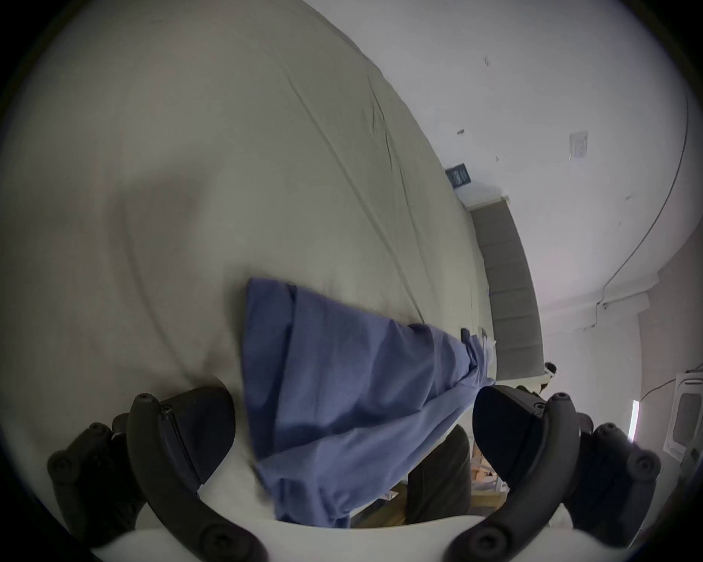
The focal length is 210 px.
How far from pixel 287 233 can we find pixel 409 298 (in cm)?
16.0

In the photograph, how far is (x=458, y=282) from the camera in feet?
1.61

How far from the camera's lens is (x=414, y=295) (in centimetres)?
24.5

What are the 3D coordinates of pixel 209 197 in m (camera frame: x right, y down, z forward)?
(-0.069, -0.040, 0.084)

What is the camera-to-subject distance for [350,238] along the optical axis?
167 millimetres

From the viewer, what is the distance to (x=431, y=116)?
810 millimetres

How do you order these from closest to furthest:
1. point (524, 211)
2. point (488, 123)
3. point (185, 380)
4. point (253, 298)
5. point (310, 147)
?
point (185, 380) < point (253, 298) < point (310, 147) < point (488, 123) < point (524, 211)

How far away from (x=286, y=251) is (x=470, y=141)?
128.3 centimetres

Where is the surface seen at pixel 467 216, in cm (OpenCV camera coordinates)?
(71.6, -40.5, 116.9)

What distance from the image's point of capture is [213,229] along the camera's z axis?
0.09m

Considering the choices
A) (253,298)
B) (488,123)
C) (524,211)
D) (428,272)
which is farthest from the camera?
(524,211)

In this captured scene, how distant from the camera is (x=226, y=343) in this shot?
0.08 metres

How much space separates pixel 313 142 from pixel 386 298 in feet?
0.50

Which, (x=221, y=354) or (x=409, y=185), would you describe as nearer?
(x=221, y=354)

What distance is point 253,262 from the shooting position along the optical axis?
100mm

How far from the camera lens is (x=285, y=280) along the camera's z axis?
0.374ft

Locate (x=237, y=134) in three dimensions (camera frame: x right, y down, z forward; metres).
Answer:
(-0.069, -0.088, 0.098)

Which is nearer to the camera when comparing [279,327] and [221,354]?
[221,354]

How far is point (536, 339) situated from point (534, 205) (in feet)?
3.50

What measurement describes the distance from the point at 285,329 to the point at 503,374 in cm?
118.0

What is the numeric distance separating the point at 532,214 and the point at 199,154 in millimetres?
2009

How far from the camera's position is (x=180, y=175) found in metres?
0.07

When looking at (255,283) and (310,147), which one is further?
(310,147)
